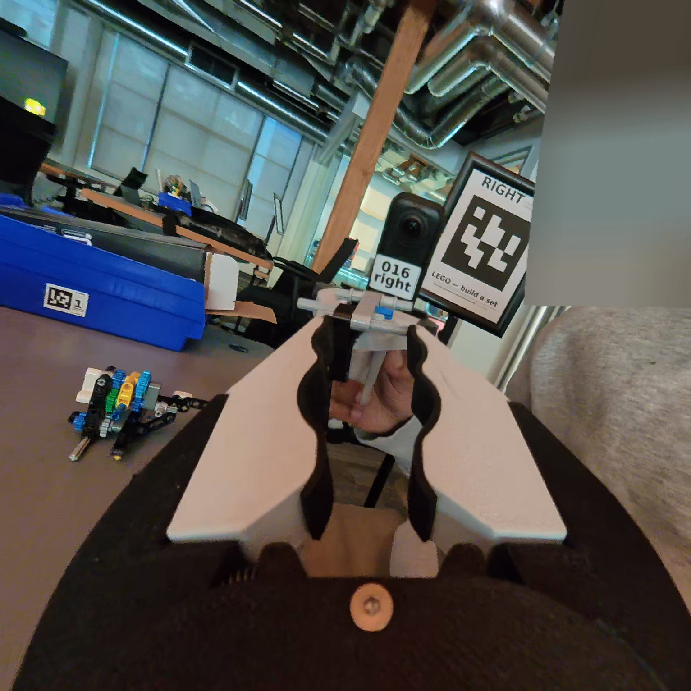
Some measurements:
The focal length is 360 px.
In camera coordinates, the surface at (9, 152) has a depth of 2.019 metres.
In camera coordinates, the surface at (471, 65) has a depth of 2.461 metres.
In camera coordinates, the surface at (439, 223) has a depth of 0.276 metres.
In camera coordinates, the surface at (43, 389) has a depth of 0.332 metres.
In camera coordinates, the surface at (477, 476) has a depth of 0.070 metres.
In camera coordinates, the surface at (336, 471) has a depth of 1.639 metres.
